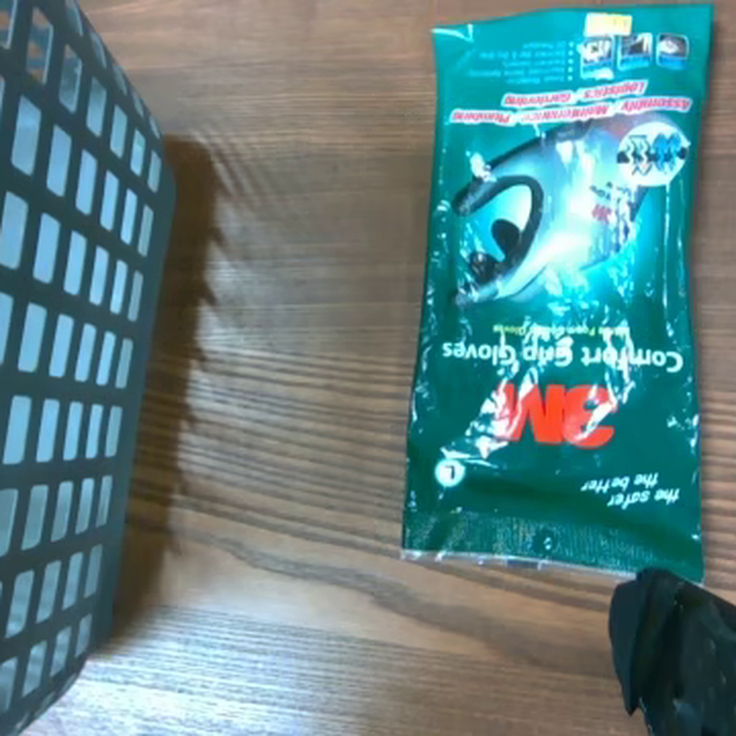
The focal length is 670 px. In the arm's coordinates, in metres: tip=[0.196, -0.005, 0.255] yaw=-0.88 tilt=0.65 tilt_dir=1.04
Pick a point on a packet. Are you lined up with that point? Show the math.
Packet: at (557, 401)
Going straight down, the gripper lands at: (431, 506)
Offset right in the image ≈ 0.063 m
Offset up in the image ≈ 0.053 m
Image right, in the arm's axes = (cos(yaw), sin(yaw)) = (cos(-0.88), sin(-0.88)) = (0.637, -0.771)
Image up, in the arm's axes = (-sin(yaw), cos(yaw)) = (0.771, 0.637)
Move = offset right × image right + offset up × image up = 0.063 × (0.637, -0.771) + 0.053 × (0.771, 0.637) = (0.081, -0.015) m
Target = tip + move = (0.196, -0.005) + (0.081, -0.015) = (0.277, -0.020) m
Distance to move = √(0.081² + (-0.015)²) = 0.082 m
Lined up (within 0.02 m)? 0.082 ≥ 0.02, so no
